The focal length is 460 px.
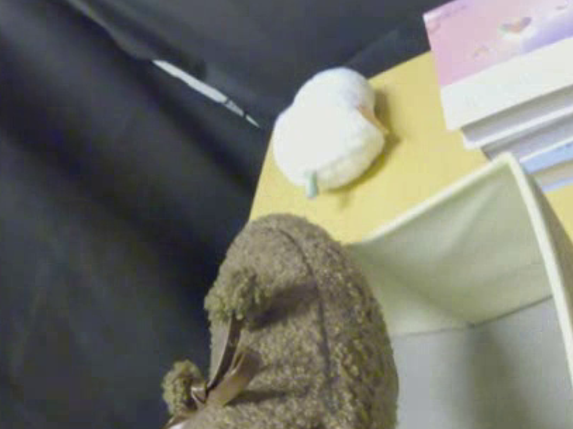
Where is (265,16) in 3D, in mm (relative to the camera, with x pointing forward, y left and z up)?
(727, 51, 392)

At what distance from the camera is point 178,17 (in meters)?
0.741

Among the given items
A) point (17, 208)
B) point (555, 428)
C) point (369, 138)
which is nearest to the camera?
point (555, 428)

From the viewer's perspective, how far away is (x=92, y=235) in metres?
0.646

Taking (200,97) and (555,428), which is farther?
(200,97)

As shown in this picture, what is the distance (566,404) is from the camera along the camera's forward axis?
0.241 metres

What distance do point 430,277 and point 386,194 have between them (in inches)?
9.22

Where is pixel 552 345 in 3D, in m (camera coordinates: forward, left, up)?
(0.271, -0.185, -0.101)

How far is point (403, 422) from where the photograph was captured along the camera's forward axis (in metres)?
0.331

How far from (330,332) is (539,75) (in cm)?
29.5

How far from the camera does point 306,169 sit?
0.496m

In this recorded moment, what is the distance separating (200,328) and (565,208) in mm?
555

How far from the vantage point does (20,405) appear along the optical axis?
0.495 meters

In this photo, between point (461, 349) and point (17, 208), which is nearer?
point (461, 349)

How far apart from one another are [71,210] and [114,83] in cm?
26.1

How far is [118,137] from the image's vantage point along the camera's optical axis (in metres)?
0.722

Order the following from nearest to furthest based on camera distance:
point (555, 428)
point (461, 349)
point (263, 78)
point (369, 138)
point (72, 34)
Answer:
point (555, 428) < point (461, 349) < point (369, 138) < point (72, 34) < point (263, 78)

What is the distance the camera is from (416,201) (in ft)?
1.482

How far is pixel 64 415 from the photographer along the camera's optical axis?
51.9cm

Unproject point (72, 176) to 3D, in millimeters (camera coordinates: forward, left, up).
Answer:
(660, 330, 79)

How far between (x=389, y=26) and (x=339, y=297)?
701 mm

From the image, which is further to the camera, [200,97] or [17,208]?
[200,97]

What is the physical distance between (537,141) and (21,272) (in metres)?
0.635
